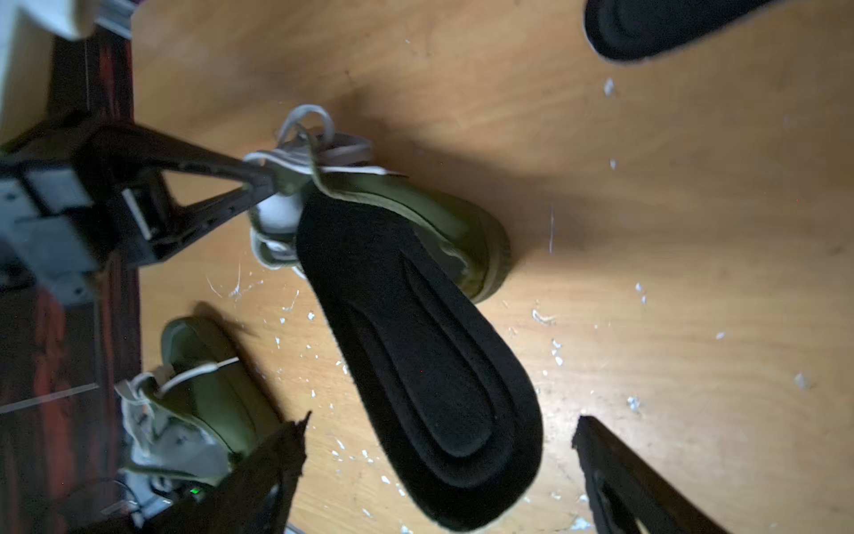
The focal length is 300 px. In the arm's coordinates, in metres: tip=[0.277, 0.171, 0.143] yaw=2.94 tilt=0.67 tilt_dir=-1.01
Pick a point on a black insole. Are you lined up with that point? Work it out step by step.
Black insole: at (446, 390)
Spot straight below the gripper: (466, 400)
Gap right in the image ~ -0.010 m
Gap up in the image ~ 0.002 m
Image right, in the arm's axes = (cos(yaw), sin(yaw)) = (cos(2.94), sin(2.94)) = (-0.980, 0.200)
Image up, in the arm's axes = (-sin(yaw), cos(yaw)) = (-0.200, -0.980)
Move = gap right * image right + gap up * image up = -0.010 * (-0.980, 0.200) + 0.002 * (-0.200, -0.980) = (0.009, -0.004) m
Target = tip + move = (0.277, 0.171) + (0.009, -0.004) = (0.286, 0.167) m
Length of the move = sqrt(0.009**2 + (-0.004)**2) = 0.010 m
Lined up (within 0.02 m)? 0.010 < 0.02, so yes
